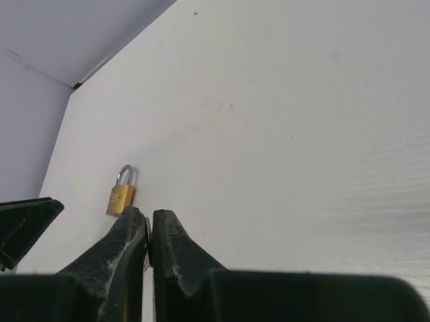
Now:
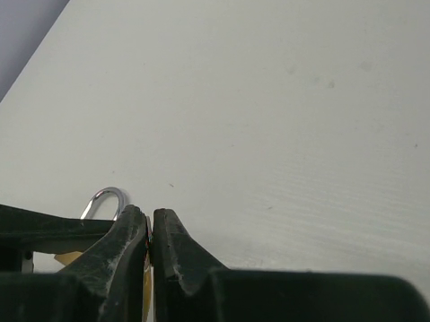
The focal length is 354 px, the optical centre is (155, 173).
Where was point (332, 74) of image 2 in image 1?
[231, 98]
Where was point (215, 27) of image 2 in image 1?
[155, 88]
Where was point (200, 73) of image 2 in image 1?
[149, 131]
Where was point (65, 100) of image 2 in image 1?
[72, 188]
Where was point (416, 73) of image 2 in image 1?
[285, 74]
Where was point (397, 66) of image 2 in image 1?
[271, 73]
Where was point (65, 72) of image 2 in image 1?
[70, 164]
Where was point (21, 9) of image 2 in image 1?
[32, 126]
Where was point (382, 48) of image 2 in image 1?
[261, 61]
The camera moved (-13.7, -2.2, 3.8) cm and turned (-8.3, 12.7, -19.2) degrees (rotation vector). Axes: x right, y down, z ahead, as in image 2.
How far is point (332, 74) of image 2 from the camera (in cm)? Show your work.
Match in image 1: (231, 98)
Lens distortion: small
Without the rotation = (231, 98) rotated by (8.3, -12.7, 19.2) degrees = (183, 63)
Disparity in x = 183 − 332 = -149 px
Pixels from centre = 183 − 155 = 28 px
Depth = (focal length × move right − pixels from centre × move ahead) ÷ disparity = (354 × (-13.7) − 28 × 3.8) ÷ (-149) = (-4849.8 − 106.4) ÷ (-149) = -4956.2 ÷ (-149) = 33.3 cm
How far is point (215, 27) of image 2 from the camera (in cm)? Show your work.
Match in image 1: (155, 88)
Lens distortion: small
Without the rotation = (155, 88) rotated by (8.3, -12.7, 19.2) degrees = (114, 22)
Disparity in x = 114 − 215 = -101 px
Pixels from centre = 114 − 155 = -41 px
Depth = (focal length × move right − pixels from centre × move ahead) ÷ disparity = (354 × (-13.7) − (-41) × 3.8) ÷ (-101) = (-4849.8 − (-155.8)) ÷ (-101) = -4694 ÷ (-101) = 46.5 cm
